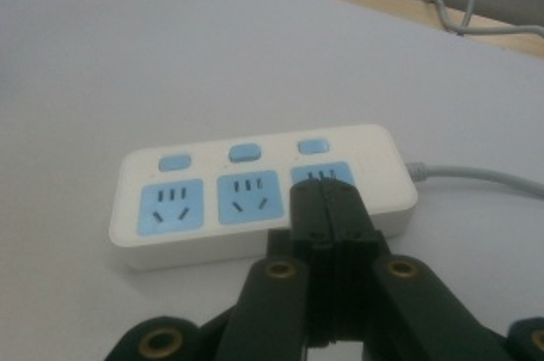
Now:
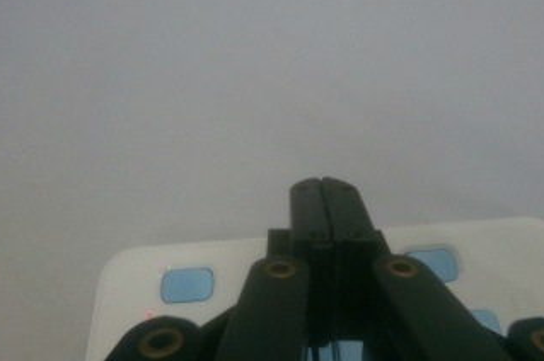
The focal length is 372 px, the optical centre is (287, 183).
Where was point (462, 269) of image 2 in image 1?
[331, 147]
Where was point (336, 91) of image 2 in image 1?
[268, 85]
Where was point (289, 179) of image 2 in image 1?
[237, 131]
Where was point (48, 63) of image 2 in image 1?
[73, 77]
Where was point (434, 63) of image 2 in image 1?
[330, 69]
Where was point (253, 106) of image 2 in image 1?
[214, 95]
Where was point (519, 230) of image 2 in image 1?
[363, 129]
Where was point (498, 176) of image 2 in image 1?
[368, 123]
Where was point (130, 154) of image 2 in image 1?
[133, 123]
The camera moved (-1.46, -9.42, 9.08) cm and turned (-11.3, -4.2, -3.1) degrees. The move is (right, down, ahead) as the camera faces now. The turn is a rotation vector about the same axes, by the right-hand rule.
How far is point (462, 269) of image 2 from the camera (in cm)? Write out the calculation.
In image 1: (331, 147)
Lens distortion: small
Without the rotation = (331, 147) rotated by (11.3, 4.2, 3.1) degrees = (365, 73)
Disparity in y = 73 - 269 = -196 px
Pixels from centre = 73 - 183 = -110 px
Depth = (focal length · move down - pixels from centre · move ahead) / disparity = (372 · (-9.42) - (-110) · 9.08) / (-196) = (-3504.24 - (-998.8)) / (-196) = -2505.44 / (-196) = 12.8 cm
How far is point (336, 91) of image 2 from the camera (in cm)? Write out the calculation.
In image 1: (268, 85)
Lens distortion: small
Without the rotation = (268, 85) rotated by (11.3, 4.2, 3.1) degrees = (303, 1)
Disparity in y = 1 - 91 = -90 px
Pixels from centre = 1 - 183 = -182 px
Depth = (focal length · move down - pixels from centre · move ahead) / disparity = (372 · (-9.42) - (-182) · 9.08) / (-90) = (-3504.24 - (-1652.56)) / (-90) = -1851.68 / (-90) = 20.6 cm
